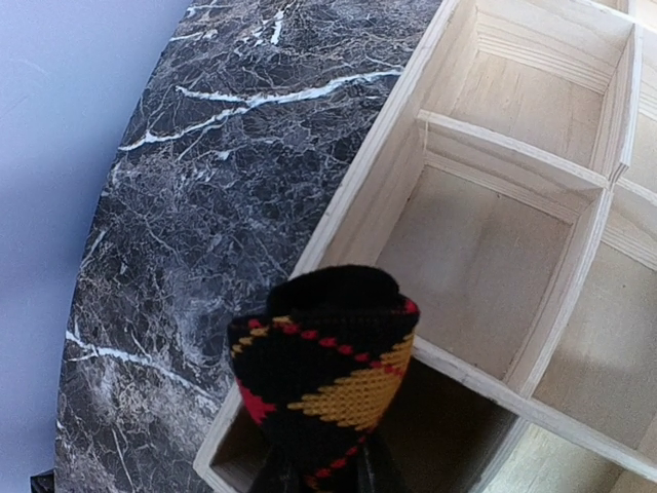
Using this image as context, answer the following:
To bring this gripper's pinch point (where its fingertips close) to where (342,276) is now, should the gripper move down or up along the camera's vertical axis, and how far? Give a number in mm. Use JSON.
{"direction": "up", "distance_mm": 45}

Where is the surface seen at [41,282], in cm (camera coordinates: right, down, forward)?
(-24.7, 3.1, 24.4)

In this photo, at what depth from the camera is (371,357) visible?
0.224ft

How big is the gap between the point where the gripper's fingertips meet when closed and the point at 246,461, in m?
0.04

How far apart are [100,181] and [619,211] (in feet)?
1.19

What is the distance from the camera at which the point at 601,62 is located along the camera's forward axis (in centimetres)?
11.0

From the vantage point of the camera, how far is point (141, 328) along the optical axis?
20.0cm

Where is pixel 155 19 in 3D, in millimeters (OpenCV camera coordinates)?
(-171, -237, 285)

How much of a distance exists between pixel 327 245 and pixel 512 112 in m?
0.12

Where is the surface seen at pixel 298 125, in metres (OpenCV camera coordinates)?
(-0.012, -0.068, 0.189)

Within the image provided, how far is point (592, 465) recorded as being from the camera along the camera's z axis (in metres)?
0.09

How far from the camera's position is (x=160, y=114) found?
0.805 feet

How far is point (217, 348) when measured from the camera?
0.17 meters

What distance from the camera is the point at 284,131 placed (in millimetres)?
192

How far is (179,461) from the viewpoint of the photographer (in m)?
0.17

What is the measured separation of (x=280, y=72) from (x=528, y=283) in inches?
7.30

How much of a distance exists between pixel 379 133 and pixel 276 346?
77 millimetres

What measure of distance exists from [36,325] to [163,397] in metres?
0.17

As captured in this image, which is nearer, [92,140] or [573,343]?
[573,343]

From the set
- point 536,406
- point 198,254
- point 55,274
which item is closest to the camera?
point 536,406

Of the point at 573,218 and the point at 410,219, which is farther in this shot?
the point at 410,219

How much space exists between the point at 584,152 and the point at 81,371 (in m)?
0.35

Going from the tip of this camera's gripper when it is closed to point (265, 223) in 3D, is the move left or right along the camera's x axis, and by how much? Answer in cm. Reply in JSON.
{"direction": "left", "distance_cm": 3.0}

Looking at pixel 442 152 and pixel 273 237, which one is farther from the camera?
pixel 273 237

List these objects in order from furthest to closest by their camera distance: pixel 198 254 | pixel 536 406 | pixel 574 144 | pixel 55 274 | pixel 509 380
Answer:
pixel 55 274 → pixel 198 254 → pixel 574 144 → pixel 509 380 → pixel 536 406

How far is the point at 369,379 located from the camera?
6.9 centimetres

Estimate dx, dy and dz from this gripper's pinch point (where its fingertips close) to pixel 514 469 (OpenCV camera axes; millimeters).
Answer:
(75, 36, 16)
